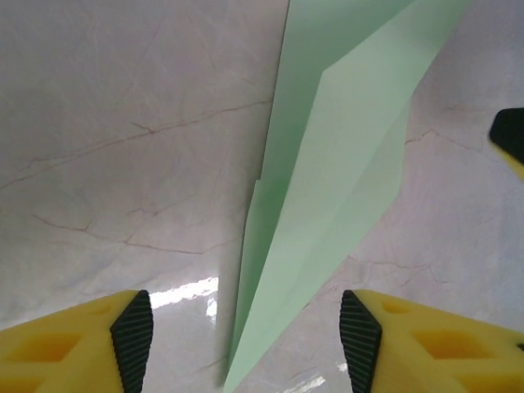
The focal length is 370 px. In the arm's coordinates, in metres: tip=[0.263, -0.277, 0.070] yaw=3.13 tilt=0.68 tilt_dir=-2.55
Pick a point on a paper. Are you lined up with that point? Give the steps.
Paper: pixel (300, 234)
Spot straight below the gripper: (165, 254)
Error right in the image ≈ 0.062 m
Error up in the image ≈ -0.001 m
Image right, in the arm's axes = (cos(yaw), sin(yaw)) = (cos(3.13), sin(3.13)) = (-1.000, 0.012)
Image up, in the arm's axes = (-sin(yaw), cos(yaw)) = (-0.012, -1.000)
Move = error right * image right + error up * image up = 0.062 * (-1.000, 0.012) + (-0.001) * (-0.012, -1.000) = (-0.062, 0.002) m
Target = tip + move = (0.263, -0.277) + (-0.062, 0.002) = (0.201, -0.275) m
Distance to move = sqrt((-0.062)^2 + 0.002^2) = 0.062 m
Lined up (within 0.02 m)? 0.062 >= 0.02, so no
